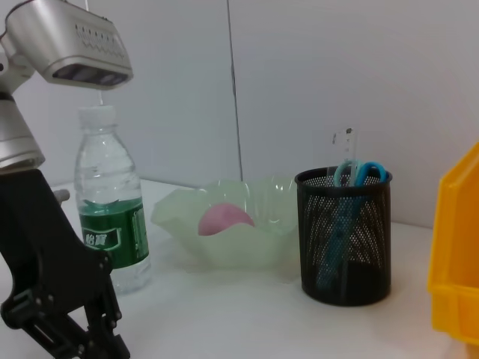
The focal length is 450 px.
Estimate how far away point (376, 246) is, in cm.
37.6
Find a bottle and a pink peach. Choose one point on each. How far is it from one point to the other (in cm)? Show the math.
Bottle: at (111, 216), depth ≈ 41.3 cm
Pink peach: at (223, 220), depth ≈ 48.7 cm
Difference in the image plane ≈ 9.9 cm
Depth difference = 48.7 - 41.3 = 7.4 cm
Total distance = √(difference in the image plane² + depth difference²) = √(9.9² + 7.4²) = 12.4 cm
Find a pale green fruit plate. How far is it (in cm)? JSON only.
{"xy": [247, 238], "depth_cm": 42.6}
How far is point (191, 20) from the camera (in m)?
0.738
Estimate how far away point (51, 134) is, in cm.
93.7
